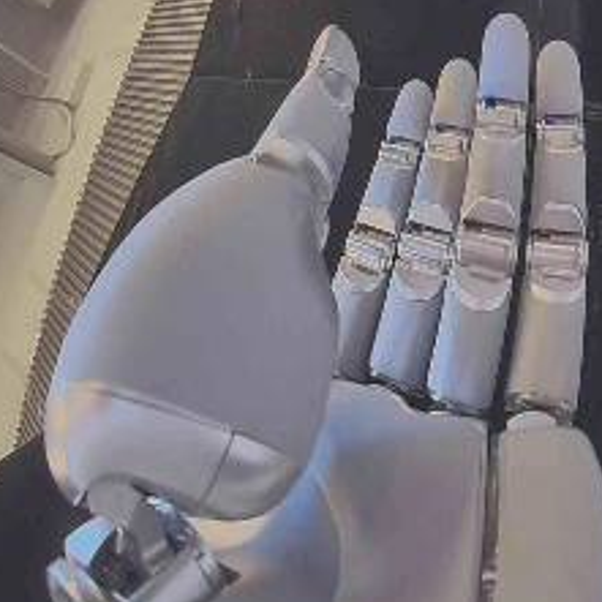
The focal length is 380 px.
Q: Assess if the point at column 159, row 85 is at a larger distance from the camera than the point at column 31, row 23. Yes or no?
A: No.
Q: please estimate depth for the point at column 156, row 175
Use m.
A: 1.14
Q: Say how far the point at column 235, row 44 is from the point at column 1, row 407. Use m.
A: 1.98
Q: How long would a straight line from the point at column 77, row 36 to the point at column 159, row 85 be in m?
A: 1.03
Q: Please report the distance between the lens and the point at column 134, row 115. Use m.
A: 1.29
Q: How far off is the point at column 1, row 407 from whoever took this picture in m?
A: 1.67
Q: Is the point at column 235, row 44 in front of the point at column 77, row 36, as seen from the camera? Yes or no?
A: Yes.
